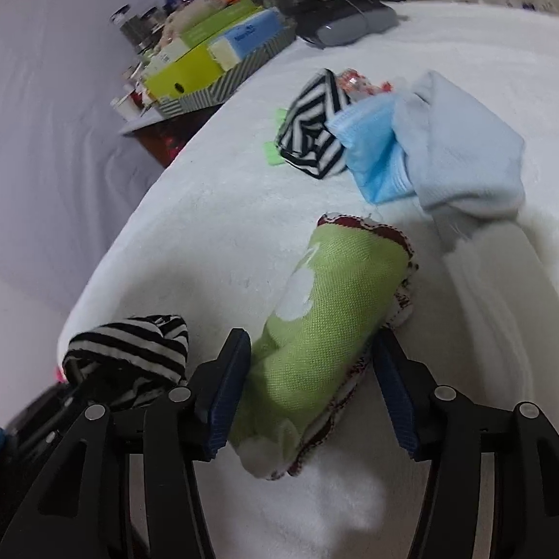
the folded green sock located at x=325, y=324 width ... 4.3 centimetres.
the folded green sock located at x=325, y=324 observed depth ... 10.0 centimetres.
